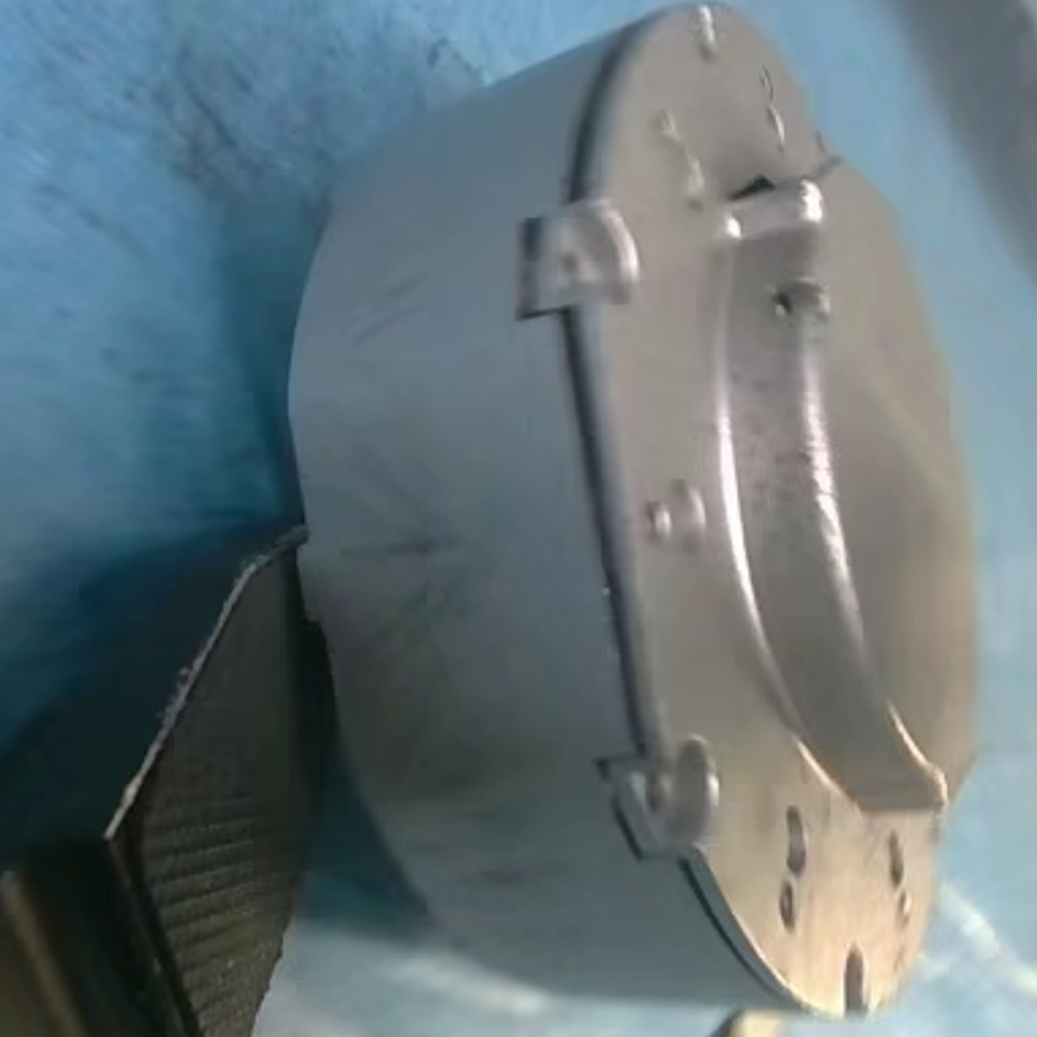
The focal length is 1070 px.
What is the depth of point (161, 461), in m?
0.088
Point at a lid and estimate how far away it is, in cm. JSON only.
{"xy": [779, 507], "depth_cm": 8.4}
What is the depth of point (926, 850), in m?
0.113
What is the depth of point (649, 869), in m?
0.074
